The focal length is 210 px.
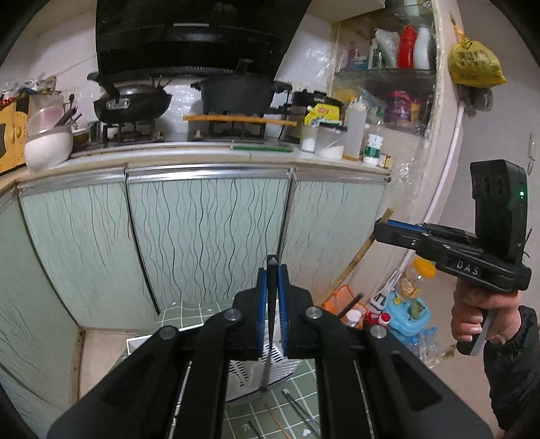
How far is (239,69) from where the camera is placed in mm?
627

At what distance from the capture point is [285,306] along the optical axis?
0.274 ft

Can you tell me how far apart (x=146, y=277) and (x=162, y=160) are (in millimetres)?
374

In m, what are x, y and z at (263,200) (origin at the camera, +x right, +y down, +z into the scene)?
(-0.018, -0.067, 0.588)

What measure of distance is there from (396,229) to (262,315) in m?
0.146

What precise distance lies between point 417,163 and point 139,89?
0.973 meters

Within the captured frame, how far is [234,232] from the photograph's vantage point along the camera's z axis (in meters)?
0.606

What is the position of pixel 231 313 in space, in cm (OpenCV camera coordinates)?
(-1.6, 3.7, 7.9)

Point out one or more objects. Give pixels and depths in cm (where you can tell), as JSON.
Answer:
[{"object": "black pot", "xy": [240, 93], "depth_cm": 61.1}, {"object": "wok", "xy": [130, 105], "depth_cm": 46.3}, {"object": "green checked cloth", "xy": [270, 419]}, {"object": "white slotted utensil basket", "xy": [251, 370], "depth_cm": 21.0}, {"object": "thin black chopstick", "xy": [269, 324]}, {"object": "wooden chopstick", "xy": [354, 262]}]

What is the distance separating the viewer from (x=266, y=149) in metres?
0.588

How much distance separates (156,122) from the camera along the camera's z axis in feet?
2.709

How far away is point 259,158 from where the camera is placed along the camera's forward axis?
525 mm

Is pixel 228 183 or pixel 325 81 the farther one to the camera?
pixel 325 81

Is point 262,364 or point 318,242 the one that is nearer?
point 262,364

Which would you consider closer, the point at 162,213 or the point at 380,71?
the point at 162,213

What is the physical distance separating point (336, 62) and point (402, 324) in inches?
55.30

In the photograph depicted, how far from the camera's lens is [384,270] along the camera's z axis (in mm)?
778

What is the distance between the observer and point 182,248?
57.1 centimetres
